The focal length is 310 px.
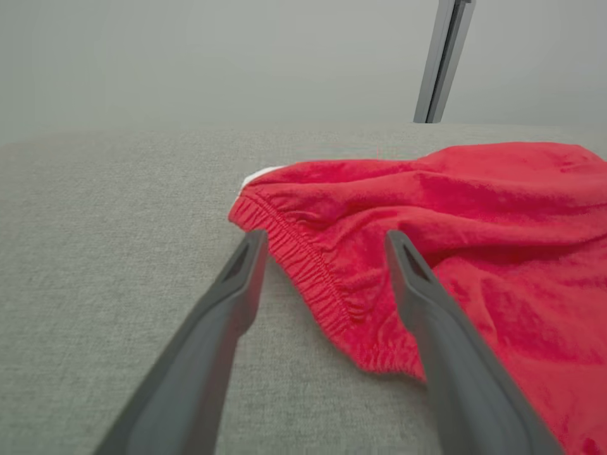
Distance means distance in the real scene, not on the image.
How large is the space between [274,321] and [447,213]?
0.388 feet

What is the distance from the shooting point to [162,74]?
24.26 inches

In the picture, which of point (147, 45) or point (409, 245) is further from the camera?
point (147, 45)

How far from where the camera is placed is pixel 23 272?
0.649ft

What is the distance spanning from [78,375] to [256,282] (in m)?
0.121

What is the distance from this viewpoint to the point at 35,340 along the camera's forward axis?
16.4cm

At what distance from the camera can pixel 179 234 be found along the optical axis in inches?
8.53

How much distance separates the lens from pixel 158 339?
160mm

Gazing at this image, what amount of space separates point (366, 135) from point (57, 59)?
25.10 inches

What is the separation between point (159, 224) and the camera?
22.6 centimetres

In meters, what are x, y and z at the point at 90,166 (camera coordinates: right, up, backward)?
(-0.196, 0.057, -0.301)

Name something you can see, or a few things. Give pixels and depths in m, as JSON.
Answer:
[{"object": "garment", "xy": [501, 240], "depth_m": 0.164}]

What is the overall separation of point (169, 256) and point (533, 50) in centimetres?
74.0

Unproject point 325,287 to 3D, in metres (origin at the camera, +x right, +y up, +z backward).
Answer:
(0.011, -0.030, -0.155)

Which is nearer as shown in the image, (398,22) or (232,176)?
(232,176)

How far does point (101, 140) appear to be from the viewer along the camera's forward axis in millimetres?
357

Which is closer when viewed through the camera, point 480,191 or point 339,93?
point 480,191

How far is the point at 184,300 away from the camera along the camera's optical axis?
0.177 m
